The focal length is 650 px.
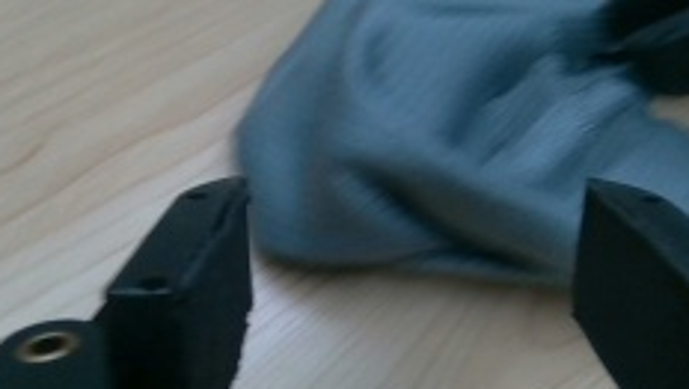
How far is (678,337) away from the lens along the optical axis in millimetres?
72

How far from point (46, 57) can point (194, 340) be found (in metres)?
0.16

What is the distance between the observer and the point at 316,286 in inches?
6.23

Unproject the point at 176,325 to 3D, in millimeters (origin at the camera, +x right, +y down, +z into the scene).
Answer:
(-18, 14, 70)

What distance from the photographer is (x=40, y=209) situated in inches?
6.59

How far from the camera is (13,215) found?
0.17 meters

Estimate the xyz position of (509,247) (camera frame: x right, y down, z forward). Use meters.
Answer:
(0.039, 0.013, 0.153)

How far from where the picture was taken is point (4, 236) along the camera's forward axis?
16.2 cm

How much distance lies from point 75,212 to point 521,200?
11.2 cm

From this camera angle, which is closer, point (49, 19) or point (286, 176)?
point (286, 176)

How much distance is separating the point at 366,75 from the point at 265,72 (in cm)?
4.7

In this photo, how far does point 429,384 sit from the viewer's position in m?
0.14

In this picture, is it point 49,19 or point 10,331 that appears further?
point 49,19

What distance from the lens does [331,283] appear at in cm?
15.9

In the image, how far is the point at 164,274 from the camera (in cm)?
7.3

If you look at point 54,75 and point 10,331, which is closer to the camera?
point 10,331

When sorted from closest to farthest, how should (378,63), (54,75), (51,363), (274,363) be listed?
(51,363), (274,363), (378,63), (54,75)

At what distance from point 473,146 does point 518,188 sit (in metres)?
0.04

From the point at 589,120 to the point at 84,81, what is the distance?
5.85 inches

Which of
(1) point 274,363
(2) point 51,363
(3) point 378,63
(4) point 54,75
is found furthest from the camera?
(4) point 54,75

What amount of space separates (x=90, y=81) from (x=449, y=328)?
128 millimetres

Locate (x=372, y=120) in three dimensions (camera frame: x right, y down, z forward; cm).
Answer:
(0.7, -1.8, 15.4)

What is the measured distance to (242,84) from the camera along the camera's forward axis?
0.20 metres
